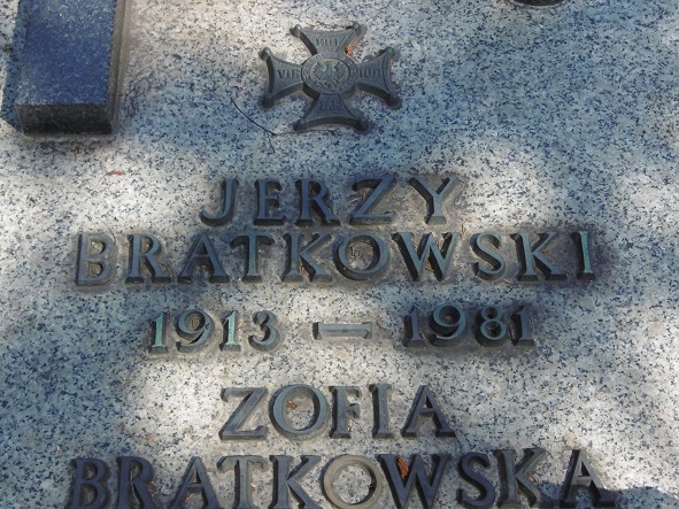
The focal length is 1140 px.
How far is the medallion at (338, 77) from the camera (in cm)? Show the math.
Edge pixels: (262, 98), (400, 99)
Physical size ≈ 13.4 cm
Apparent size = √((400 − 262)² + (99 − 98)²) = 138 px
Depth = focal length × physical size / apparent size = 1140 × 13.4 / 138 = 110.7 cm
